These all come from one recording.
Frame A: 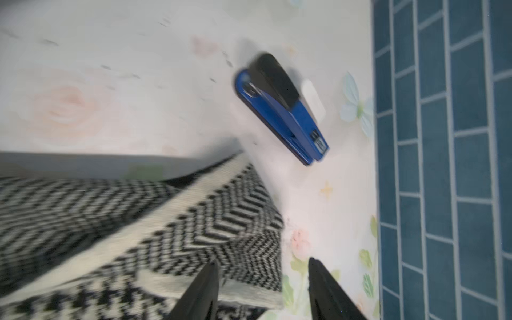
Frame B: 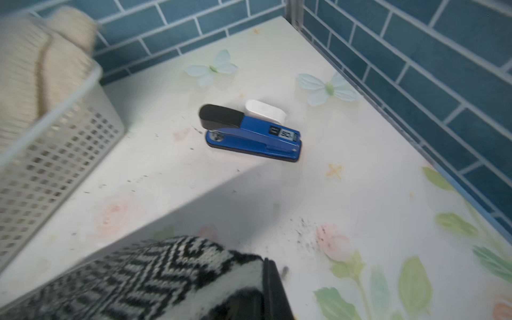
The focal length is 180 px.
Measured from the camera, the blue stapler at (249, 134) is 0.251 metres away.
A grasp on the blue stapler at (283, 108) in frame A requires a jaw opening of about 0.054 metres.
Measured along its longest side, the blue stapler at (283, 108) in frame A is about 0.143 metres.
